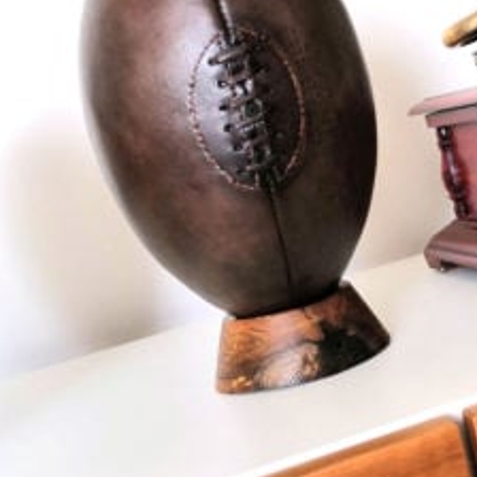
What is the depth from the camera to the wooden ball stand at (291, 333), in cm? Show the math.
Opposite edges: (214, 378), (385, 327)
Real size parallel to the image plane ≈ 13.5 cm
Size in pixels = √((385 - 214)² + (378 - 327)²) = 178 px
Focal length ≈ 890 px
Depth = focal length · real size / size in pixels = 890 · 13.5 / 178 = 67.5 cm
